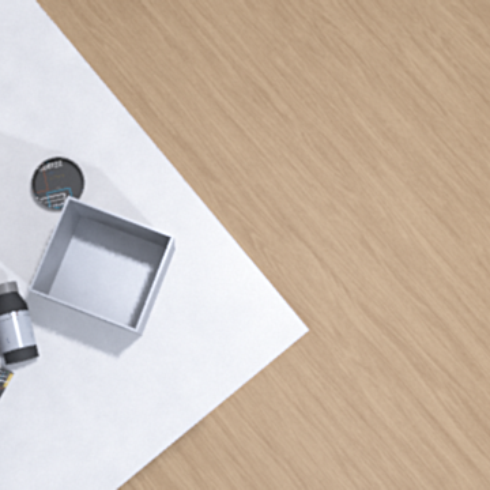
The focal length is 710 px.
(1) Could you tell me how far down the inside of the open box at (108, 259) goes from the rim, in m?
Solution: 0.099 m
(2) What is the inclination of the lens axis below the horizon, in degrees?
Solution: 79°
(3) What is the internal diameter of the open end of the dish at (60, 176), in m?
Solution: 0.067 m
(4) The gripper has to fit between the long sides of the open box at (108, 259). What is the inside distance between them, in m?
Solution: 0.116 m
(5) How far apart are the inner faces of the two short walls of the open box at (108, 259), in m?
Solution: 0.131 m
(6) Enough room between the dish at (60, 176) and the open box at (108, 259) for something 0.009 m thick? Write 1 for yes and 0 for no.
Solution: 1
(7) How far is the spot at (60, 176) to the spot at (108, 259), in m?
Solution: 0.131 m
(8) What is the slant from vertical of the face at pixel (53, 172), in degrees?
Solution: 90°
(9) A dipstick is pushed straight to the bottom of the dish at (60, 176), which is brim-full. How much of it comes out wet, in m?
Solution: 0.009 m
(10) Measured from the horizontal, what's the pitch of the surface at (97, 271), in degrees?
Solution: 0°
